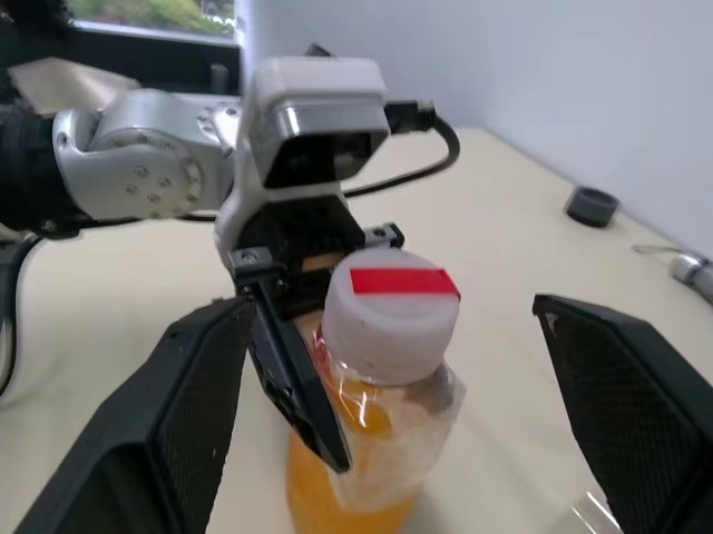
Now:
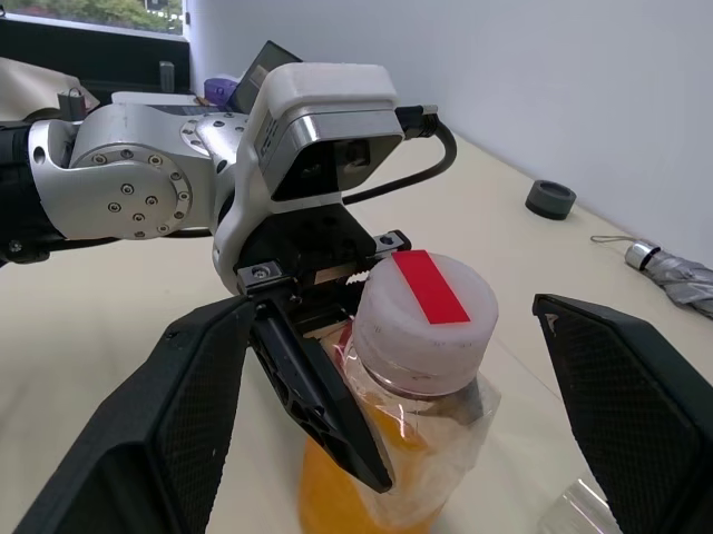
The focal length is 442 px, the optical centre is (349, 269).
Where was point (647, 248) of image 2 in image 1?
[694, 260]
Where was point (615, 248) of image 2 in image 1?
[659, 259]
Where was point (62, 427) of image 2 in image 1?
[84, 397]
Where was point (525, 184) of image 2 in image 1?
[564, 189]
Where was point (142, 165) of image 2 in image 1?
[155, 149]
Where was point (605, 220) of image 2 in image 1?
[651, 230]
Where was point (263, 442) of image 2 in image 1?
[269, 427]
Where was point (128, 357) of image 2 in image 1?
[150, 337]
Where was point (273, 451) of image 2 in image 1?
[278, 436]
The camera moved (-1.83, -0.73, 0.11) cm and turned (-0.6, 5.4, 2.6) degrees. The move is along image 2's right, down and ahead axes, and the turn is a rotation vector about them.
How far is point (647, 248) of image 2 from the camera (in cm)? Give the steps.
Same point in image 1: (694, 260)
Lens distortion: small
Without the rotation = (694, 260) rotated by (0.6, -5.4, -2.6) degrees = (631, 242)
Shift in x = 631 − 647 = -16 px
Pixels from centre = 631 − 349 = 282 px
Depth = (focal length × move right − pixels from centre × move ahead) ÷ shift = (442 × (-1.83) − 282 × 0.11) ÷ (-16) = (-808.86 − 31.02) ÷ (-16) = -839.88 ÷ (-16) = 52.5 cm
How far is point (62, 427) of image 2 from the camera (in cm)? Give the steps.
Same point in image 1: (84, 397)
Lens distortion: small
Without the rotation = (84, 397) rotated by (0.6, -5.4, -2.6) degrees = (31, 414)
Shift in x = 31 − 62 = -31 px
Pixels from centre = 31 − 349 = -318 px
Depth = (focal length × move right − pixels from centre × move ahead) ÷ shift = (442 × (-1.83) − (-318) × 0.11) ÷ (-31) = (-808.86 − (-34.98)) ÷ (-31) = -773.88 ÷ (-31) = 25.0 cm
